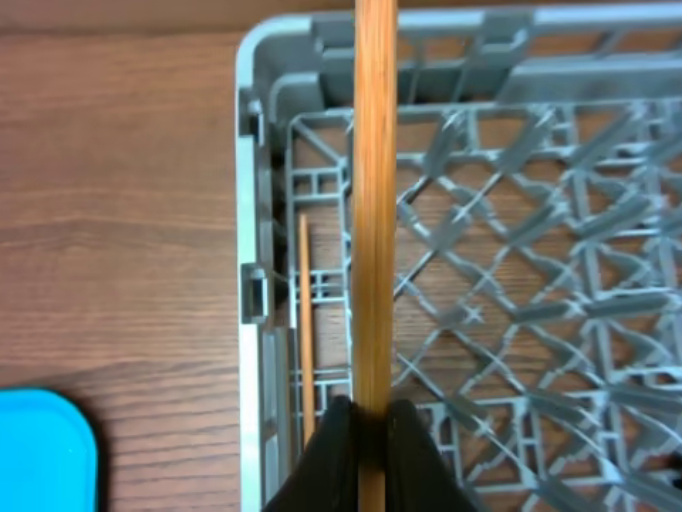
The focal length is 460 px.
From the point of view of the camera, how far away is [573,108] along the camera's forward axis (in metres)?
0.321

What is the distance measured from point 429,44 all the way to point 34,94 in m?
0.303

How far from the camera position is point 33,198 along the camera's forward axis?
0.351 meters

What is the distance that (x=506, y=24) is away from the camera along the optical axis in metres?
0.259

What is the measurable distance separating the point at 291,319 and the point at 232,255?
2.60 inches

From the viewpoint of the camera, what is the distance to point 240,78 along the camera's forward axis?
0.873 ft

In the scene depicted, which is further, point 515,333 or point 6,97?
point 6,97

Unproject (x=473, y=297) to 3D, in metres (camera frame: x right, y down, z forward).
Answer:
(0.093, 0.029, 0.316)

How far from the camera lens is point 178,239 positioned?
0.338 meters

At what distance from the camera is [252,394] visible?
21.5cm

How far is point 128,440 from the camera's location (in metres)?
0.312

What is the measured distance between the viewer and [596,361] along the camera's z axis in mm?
296

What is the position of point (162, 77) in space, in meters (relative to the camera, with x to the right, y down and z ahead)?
(-0.138, -0.139, 0.365)

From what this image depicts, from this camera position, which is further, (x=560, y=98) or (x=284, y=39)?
(x=560, y=98)

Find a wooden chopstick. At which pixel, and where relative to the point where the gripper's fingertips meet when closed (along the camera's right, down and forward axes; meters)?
[374, 199], offset (0.000, -0.045, -0.012)

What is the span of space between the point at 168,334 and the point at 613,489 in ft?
1.010

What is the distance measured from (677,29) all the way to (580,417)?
0.245 meters

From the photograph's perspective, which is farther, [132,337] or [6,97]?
[6,97]
